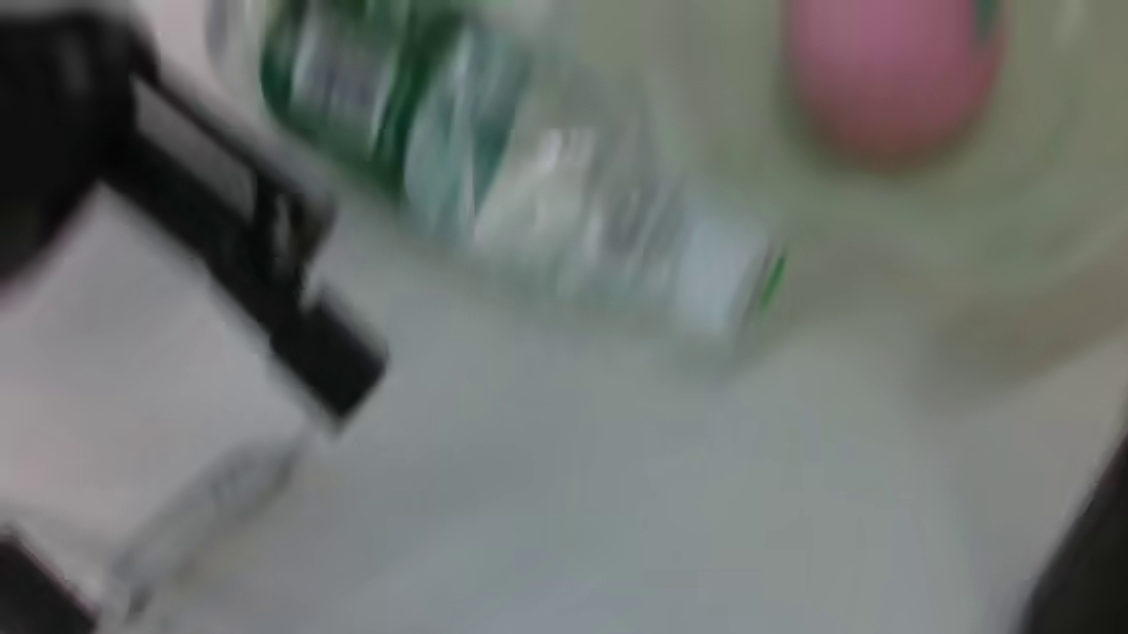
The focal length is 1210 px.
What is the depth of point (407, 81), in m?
0.31
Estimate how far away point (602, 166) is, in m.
0.31
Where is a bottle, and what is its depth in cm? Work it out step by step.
Location: (507, 149)
Edges: (431, 236), (560, 53)
Apparent span = √((560 - 431)² + (236 - 53)²) = 224 px
Real span ≈ 5.8 cm
Depth = focal length · real span / apparent span = 1210 · 5.8 / 224 = 31.3 cm
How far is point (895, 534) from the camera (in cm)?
31.4
